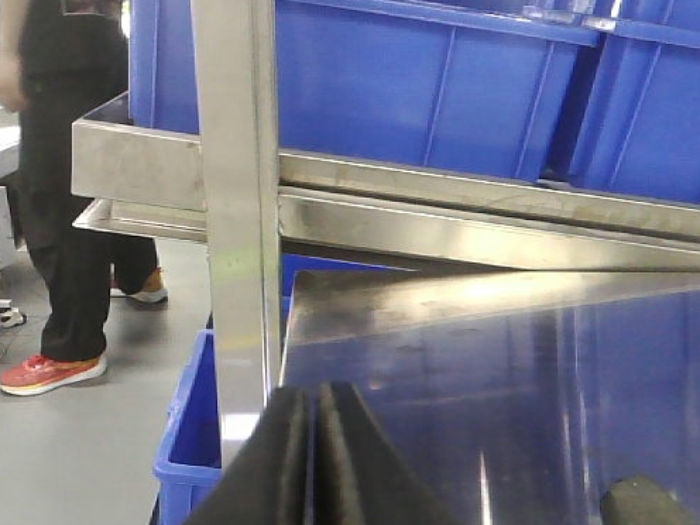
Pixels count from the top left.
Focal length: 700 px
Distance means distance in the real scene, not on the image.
Question: What distance separates pixel <280, 522> from pixel <31, 462>? Reply in plain English.
Answer: approx 176.0 cm

Question: Looking at this photo, is pixel <658, 521> or pixel <673, 225> farther from where the picture was taken? Reply in plain English.
Answer: That would be pixel <673, 225>.

Question: Depth estimate for pixel <31, 462>, please. Reply in plain English.
Answer: The depth is 161.2 cm.

Question: What depth does the camera see pixel <98, 435> at? Reply in plain English.
Answer: Its depth is about 172.0 cm.

Question: How far is it from pixel <658, 521> over to pixel <122, 194>? Reply in plain English.
Answer: Close to 51.0 cm.

Question: If you measured straight from pixel <673, 225> to pixel <405, 503> with a ruler, what would you get? Reply in plain English.
Answer: I'd say 68.3 cm.

Question: Pixel <122, 194> or pixel <405, 503>, which one's closer? Reply in plain English.
Answer: That's pixel <405, 503>.

Question: what depth is pixel <280, 522> at
Reply in plain English.
Answer: About 7.7 cm from the camera.

